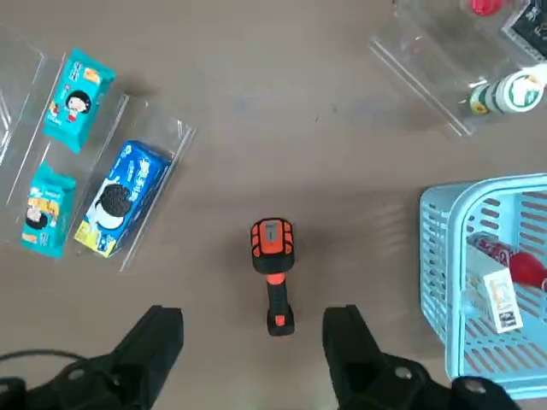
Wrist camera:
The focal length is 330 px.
true distance the point at x=234, y=114 to the point at x=337, y=248:
29.7 cm
pixel of the scanner:
x=274, y=268
the point at x=433, y=231 camera distance:
52.5 cm
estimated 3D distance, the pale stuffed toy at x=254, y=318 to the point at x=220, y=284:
No pale stuffed toy visible
